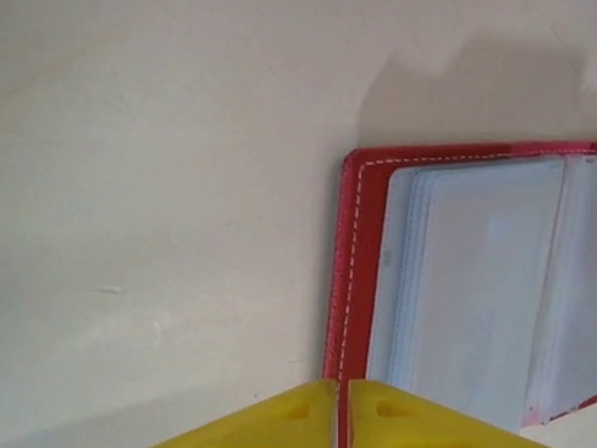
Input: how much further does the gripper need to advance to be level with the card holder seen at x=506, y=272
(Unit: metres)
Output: 0.066 m
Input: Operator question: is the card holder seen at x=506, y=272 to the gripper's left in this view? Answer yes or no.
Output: No
